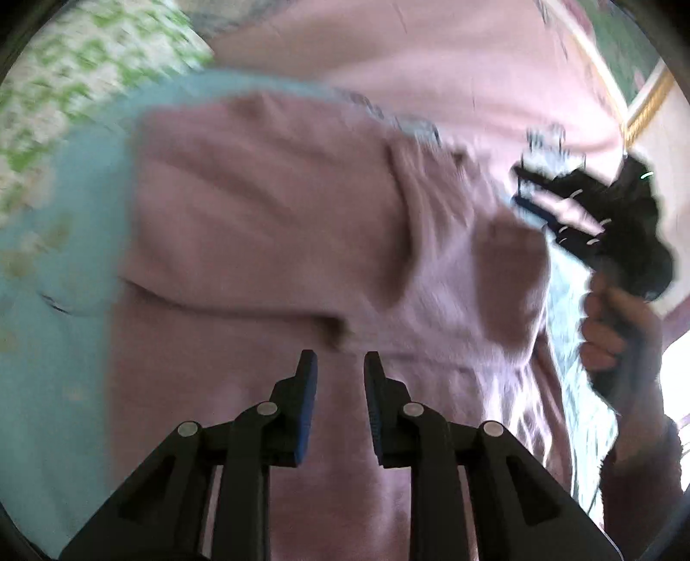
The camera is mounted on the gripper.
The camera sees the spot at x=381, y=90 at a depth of 26.4 centimetres.
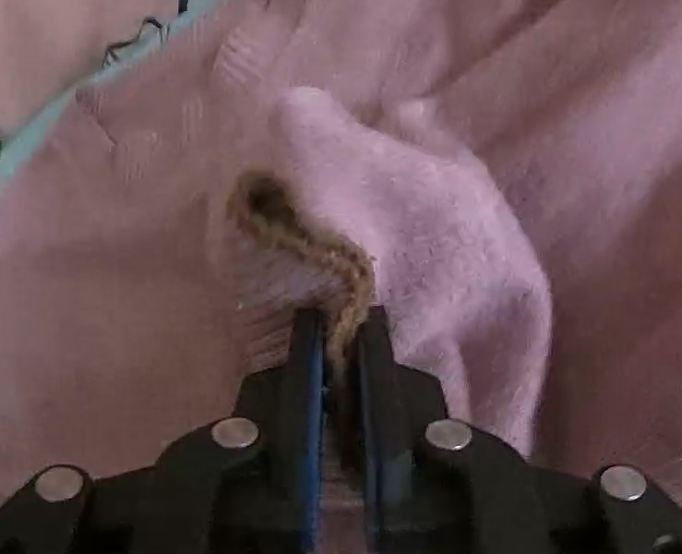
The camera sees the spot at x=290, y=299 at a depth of 11.6 centimetres.
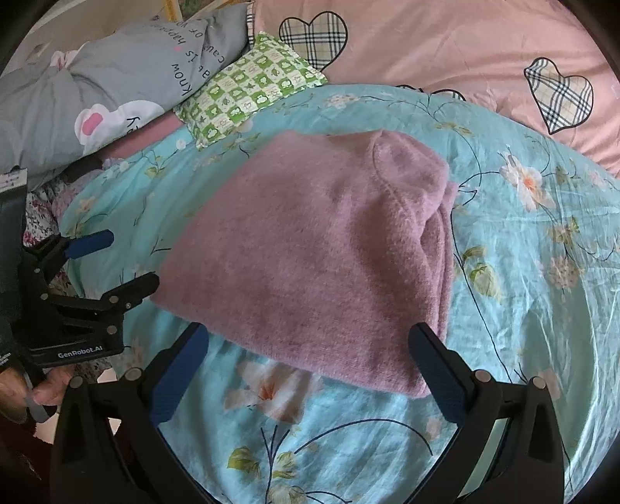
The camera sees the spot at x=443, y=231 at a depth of 16.5 centimetres.
